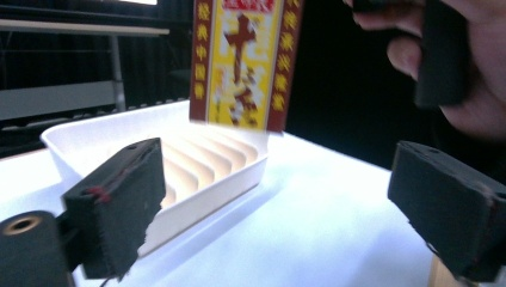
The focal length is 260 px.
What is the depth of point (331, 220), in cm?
31.9
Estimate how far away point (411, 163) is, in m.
0.084
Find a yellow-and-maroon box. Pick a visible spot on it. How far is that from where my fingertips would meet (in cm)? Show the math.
Where the fingertips would meet: at (276, 158), depth: about 11.2 cm
Yellow-and-maroon box: at (245, 29), depth: about 14.0 cm
Ahead = object depth - fingertip depth = 14.0 - 11.2 = 2.8 cm
Right of the fingertips: about -1.4 cm
Down from the fingertips: about -6.8 cm
Distance = sqrt(ahead^2 + right^2 + down^2) = sqrt(2.8^2 + (-1.4)^2 + (-6.8)^2) = 7.5 cm
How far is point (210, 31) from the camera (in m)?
0.144
